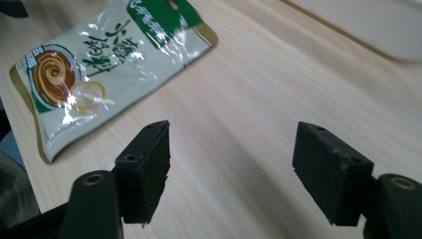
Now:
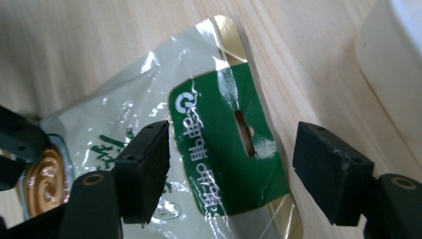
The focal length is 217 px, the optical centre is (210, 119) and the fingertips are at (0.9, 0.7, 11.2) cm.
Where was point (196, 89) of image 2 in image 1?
out of view
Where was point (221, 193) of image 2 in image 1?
[165, 30]
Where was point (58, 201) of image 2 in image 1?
[63, 74]
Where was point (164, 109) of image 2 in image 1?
[124, 12]
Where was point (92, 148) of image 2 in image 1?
[84, 42]
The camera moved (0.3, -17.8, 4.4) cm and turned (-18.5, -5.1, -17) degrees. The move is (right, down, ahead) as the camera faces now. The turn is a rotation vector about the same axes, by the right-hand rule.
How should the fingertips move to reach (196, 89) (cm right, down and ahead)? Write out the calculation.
In image 1: out of view, so can't triangulate
Estimated depth ≈ 11.7 cm
Right of the camera = (x - centre x) × depth / focal length = (196 - 210) × 11.7 / 217 = -0.8 cm
Down from the camera = (y - centre y) × depth / focal length = (89 - 119) × 11.7 / 217 = -1.6 cm
Offset = (right, down, depth) - fingertips = (-0.8, -1.6, 11.7) - (0.9, 0.7, 11.2) = (-1.7, -2.3, 0.5) cm
Between the fingers? no
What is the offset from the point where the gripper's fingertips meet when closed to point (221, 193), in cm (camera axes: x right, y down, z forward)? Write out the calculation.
In image 1: (165, 30)
Lens distortion: small
With the camera's turn undone = (165, 30) rotated by (18.5, 5.1, 17) degrees = (223, -75)
Shift in y = -75 - 193 = -268 px
Pixels from centre = -75 - 119 = -194 px
Depth = (focal length × move down - pixels from centre × move ahead) / shift = (217 × (-17.8) - (-194) × 4.4) / (-268) = (-3862.6 - (-853.6)) / (-268) = -3009 / (-268) = 11.2 cm
Right of the camera = (x - centre x) × depth / focal length = (221 - 210) × 11.2 / 217 = 0.6 cm
Down from the camera = (y - centre y) × depth / focal length = (193 - 119) × 11.2 / 217 = 3.8 cm
Offset = (right, down, depth) - fingertips = (0.6, 3.8, 11.2) - (0.9, 0.7, 11.2) = (-0.3, 3.1, 0.0) cm
Between the fingers? no
